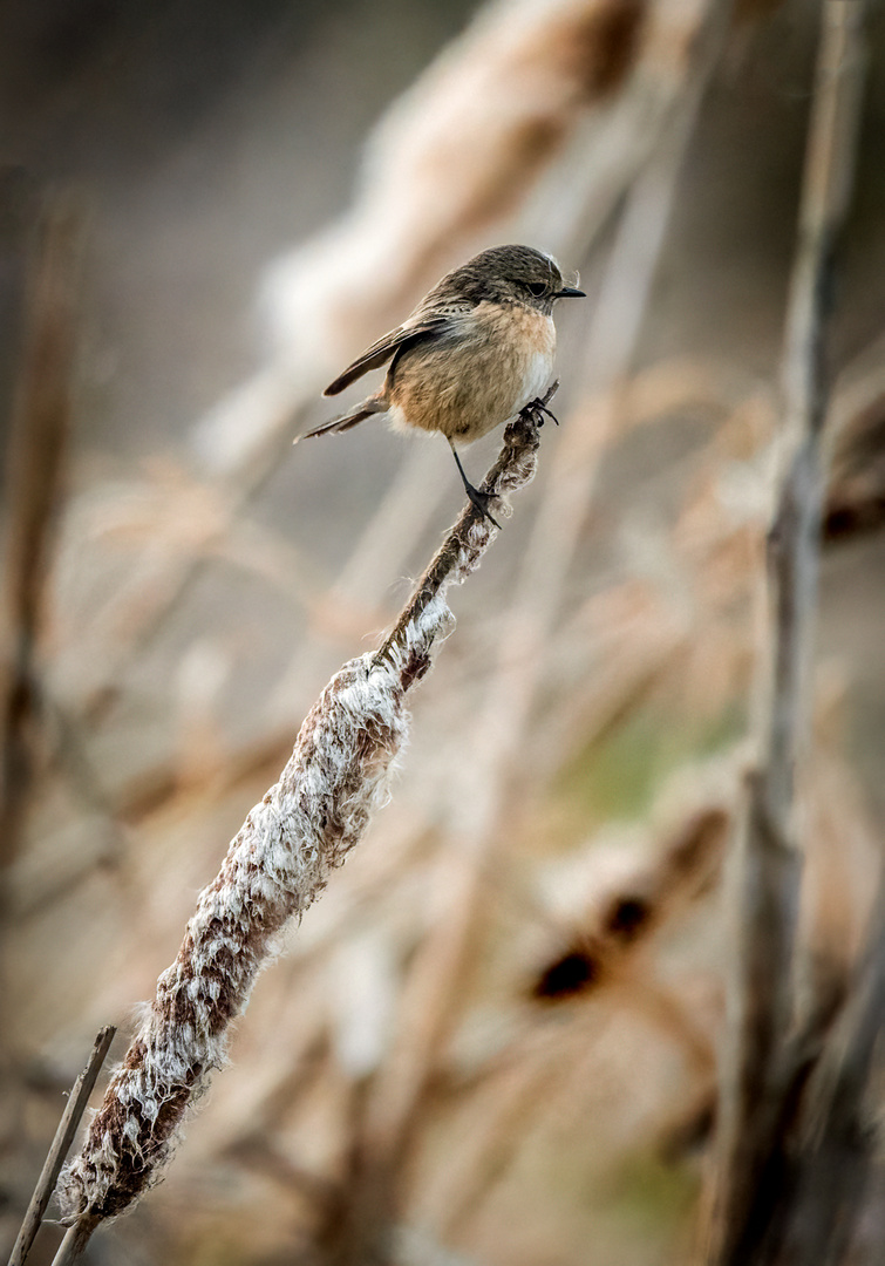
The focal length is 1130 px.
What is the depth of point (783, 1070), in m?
0.535
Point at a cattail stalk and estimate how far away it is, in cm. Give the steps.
Position in the image: (274, 879)
Edge pixels: (73, 1259), (535, 423)
Span in pixels = √((535 − 73)² + (1259 − 423)²) = 955 px
Actual span ≈ 29.3 cm
Distance from the camera = focal length × actual span ÷ span in pixels = 1130 × 29.3 ÷ 955 = 34.7 cm
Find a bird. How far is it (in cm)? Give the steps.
Position in the image: (464, 352)
Edge pixels: (295, 441), (558, 266)
Span in pixels = √((558 − 295)² + (441 − 266)²) = 316 px
Actual span ≈ 12.2 cm
Distance from the camera = focal length × actual span ÷ span in pixels = 1130 × 12.2 ÷ 316 = 43.6 cm
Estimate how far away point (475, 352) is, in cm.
42.8
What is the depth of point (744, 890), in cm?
56.1
